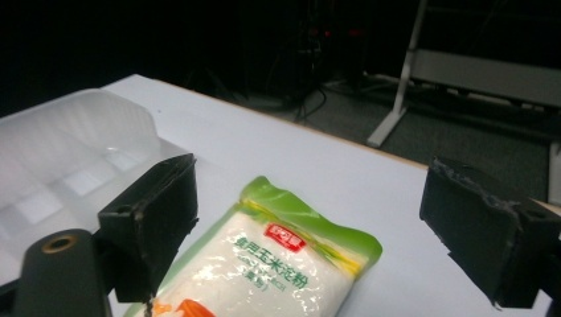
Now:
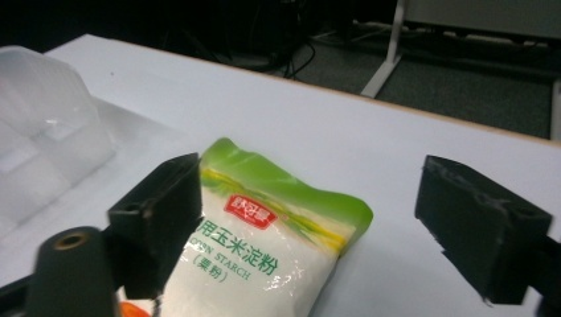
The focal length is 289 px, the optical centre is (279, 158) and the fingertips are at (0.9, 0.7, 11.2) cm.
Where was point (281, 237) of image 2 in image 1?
[310, 260]
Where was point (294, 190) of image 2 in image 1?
[318, 224]
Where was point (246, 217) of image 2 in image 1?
[282, 242]
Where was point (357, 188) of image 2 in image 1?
[370, 226]
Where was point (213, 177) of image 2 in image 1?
[253, 208]
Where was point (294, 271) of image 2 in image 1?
[320, 287]
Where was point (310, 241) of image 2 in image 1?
[333, 264]
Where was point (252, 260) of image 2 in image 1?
[287, 276]
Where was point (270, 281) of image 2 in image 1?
[301, 294]
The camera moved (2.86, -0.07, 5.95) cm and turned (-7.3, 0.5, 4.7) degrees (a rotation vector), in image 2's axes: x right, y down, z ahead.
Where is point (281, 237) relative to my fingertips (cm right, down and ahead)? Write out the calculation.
Match in image 1: (310, 260)
Lens distortion: small
Corrected for the turn = (310, 260) rotated by (7.3, -0.5, -4.7) degrees = (313, 217)
Disparity in x = 313 - 281 = 32 px
Pixels from centre = 313 - 279 = 34 px
Depth = (focal length * move right - pixels from centre * move ahead) / disparity = (289 * 2.86 - 34 * 5.95) / 32 = (826.54 - 202.3) / 32 = 624.24 / 32 = 19.5 cm
Right of the camera = (x - centre x) * depth / focal length = (281 - 279) * 19.5 / 289 = 0.1 cm
Down from the camera = (y - centre y) * depth / focal length = (237 - 158) * 19.5 / 289 = 5.3 cm
From the fingertips = (right, down, depth) - fingertips = (0.1, 5.3, 19.5) - (0.9, 0.7, 11.2) = (-0.8, 4.6, 8.3) cm
Would closing now pinch that exact spot? no
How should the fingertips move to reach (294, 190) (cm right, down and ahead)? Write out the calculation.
Match in image 1: (318, 224)
Lens distortion: small
Corrected for the turn = (318, 224) rotated by (7.3, -0.5, -4.7) degrees = (318, 183)
Disparity in x = 318 - 294 = 24 px
Pixels from centre = 318 - 279 = 39 px
Depth = (focal length * move right - pixels from centre * move ahead) / disparity = (289 * 2.86 - 39 * 5.95) / 24 = (826.54 - 232.05) / 24 = 594.49 / 24 = 24.8 cm
Right of the camera = (x - centre x) * depth / focal length = (294 - 279) * 24.8 / 289 = 1.3 cm
Down from the camera = (y - centre y) * depth / focal length = (190 - 158) * 24.8 / 289 = 2.7 cm
From the fingertips = (right, down, depth) - fingertips = (1.3, 2.7, 24.8) - (0.9, 0.7, 11.2) = (0.4, 2.0, 13.6) cm
Would closing now pinch that exact spot? no
